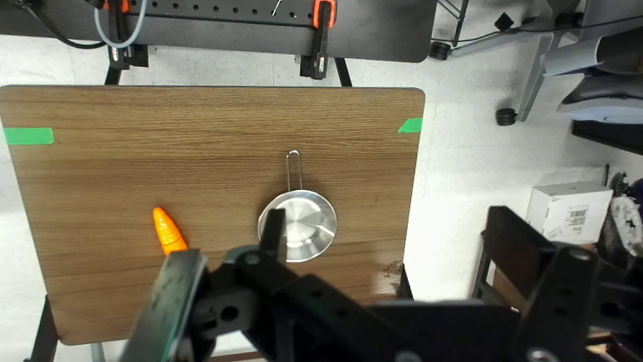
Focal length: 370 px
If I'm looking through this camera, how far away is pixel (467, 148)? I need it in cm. 132 centimetres
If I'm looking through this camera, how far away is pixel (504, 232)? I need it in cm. 15 centimetres
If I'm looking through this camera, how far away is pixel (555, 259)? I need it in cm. 12 centimetres
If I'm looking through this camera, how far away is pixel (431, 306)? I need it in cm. 10 centimetres
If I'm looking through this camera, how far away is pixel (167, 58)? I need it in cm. 110 centimetres
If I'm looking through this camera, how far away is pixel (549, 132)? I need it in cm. 135 centimetres
